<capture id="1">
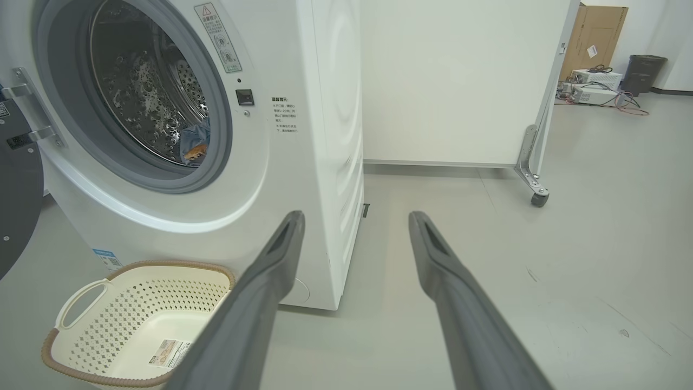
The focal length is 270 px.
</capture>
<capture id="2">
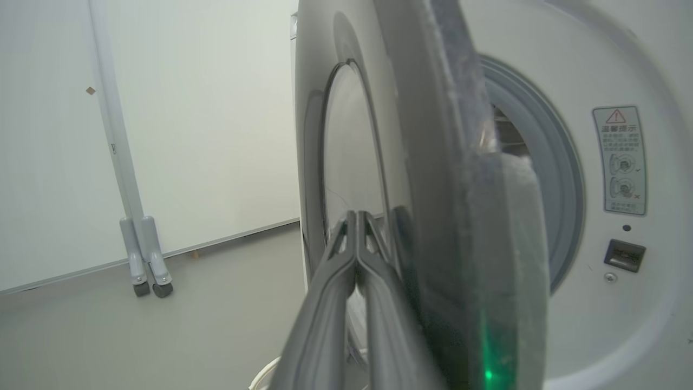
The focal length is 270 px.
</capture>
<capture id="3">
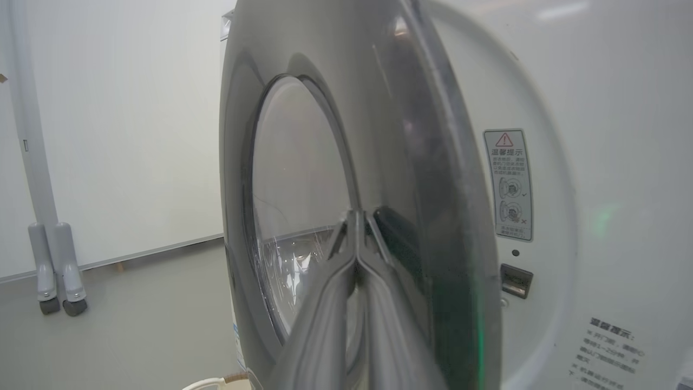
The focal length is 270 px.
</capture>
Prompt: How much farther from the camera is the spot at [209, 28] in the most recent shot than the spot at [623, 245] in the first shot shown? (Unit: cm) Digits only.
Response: 24

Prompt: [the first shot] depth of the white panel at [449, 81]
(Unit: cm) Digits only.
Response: 82

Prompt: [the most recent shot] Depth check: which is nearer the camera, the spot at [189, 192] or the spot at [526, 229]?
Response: spot at [526, 229]

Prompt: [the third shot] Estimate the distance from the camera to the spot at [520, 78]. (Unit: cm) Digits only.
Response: 15

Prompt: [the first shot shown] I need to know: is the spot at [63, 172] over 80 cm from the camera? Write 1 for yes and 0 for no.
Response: 0

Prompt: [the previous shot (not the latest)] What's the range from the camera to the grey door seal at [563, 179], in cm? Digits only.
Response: 20

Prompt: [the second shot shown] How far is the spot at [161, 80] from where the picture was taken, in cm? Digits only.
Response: 86

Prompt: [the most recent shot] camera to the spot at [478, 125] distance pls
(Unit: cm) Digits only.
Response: 18

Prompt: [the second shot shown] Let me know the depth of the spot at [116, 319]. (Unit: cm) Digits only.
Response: 75

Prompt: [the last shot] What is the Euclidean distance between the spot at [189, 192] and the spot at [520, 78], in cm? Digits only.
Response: 114

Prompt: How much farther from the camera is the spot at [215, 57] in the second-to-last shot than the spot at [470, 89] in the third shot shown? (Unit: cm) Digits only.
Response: 75

